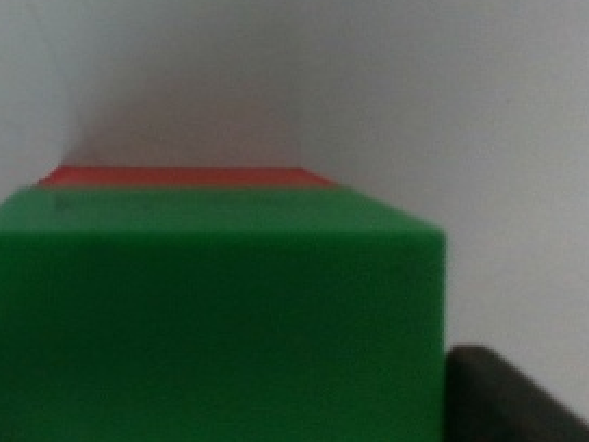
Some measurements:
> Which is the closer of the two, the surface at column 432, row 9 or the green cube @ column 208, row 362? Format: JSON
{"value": "green cube @ column 208, row 362"}
